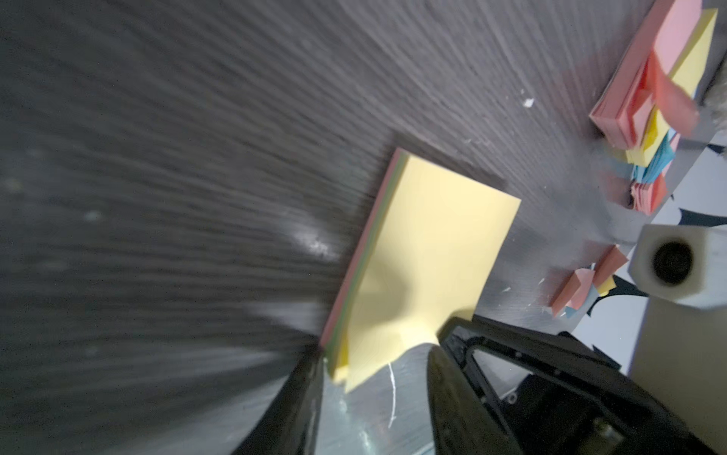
tip-to-top yellow page at <428, 253> offset (mm; count right and up and forward as positive):
+22, +35, +16
